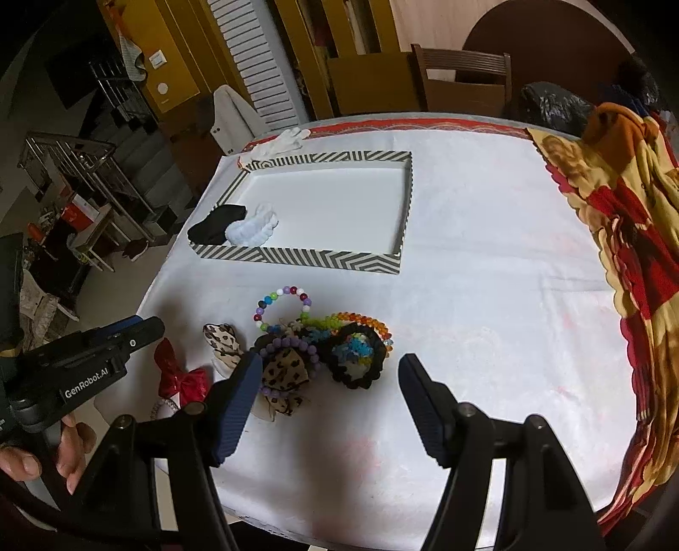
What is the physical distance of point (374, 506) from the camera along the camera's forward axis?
0.174m

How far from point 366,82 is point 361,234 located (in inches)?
34.24

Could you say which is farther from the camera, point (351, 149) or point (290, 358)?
point (351, 149)

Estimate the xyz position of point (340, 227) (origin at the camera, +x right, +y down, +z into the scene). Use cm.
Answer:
(1.7, -8.7, 35.8)

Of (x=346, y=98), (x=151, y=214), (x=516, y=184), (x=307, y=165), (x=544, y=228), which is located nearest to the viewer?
(x=544, y=228)

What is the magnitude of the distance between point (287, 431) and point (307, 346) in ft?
0.300

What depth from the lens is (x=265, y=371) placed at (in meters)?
0.242

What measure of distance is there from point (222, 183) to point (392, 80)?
2.528 ft

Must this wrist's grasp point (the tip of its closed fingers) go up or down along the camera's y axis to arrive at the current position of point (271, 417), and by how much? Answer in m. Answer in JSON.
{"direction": "down", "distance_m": 0.095}

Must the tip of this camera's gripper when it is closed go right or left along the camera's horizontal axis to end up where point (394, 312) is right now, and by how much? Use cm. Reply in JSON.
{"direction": "right", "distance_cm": 7.1}

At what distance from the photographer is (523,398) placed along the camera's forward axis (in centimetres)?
18.7

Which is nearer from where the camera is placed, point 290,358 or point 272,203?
point 290,358

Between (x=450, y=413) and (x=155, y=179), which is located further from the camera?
(x=155, y=179)

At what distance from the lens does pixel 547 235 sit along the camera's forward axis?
0.880 ft

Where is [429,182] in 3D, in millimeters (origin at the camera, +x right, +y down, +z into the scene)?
(163, -174, 373)

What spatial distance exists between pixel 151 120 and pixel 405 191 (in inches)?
148.90

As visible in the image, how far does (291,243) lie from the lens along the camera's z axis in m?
0.365

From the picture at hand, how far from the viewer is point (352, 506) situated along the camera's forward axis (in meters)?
0.178

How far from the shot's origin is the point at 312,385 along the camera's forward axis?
253mm

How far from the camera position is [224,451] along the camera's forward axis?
0.217ft

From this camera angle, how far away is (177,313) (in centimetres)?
35.8

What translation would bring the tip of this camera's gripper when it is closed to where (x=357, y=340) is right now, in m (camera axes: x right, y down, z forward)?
(0.028, 0.014, 0.126)

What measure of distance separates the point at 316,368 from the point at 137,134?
3.608 meters

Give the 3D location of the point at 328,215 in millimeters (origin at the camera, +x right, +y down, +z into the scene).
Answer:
(1, -110, 376)

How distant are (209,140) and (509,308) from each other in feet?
4.058

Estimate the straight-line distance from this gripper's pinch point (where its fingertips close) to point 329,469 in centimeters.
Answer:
15.3

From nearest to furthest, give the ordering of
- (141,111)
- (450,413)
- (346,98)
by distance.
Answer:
(450,413)
(346,98)
(141,111)
